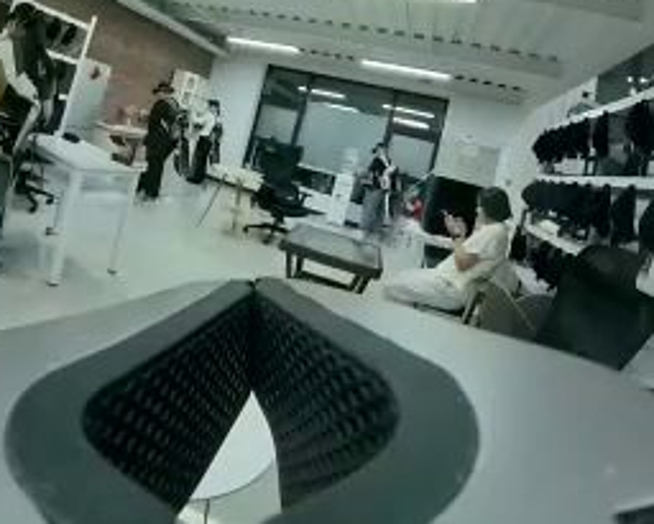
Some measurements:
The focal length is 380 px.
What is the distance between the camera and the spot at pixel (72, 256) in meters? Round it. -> 2.7
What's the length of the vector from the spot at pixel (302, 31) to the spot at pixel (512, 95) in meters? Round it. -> 3.5
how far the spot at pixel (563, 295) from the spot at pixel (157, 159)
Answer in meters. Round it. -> 4.6
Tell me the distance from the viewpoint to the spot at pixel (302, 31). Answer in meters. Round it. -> 4.7
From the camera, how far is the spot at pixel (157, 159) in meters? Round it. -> 4.7
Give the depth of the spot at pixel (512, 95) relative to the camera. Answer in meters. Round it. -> 5.6
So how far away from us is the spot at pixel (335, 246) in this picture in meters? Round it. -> 2.7
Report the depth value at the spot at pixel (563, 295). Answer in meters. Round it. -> 1.8
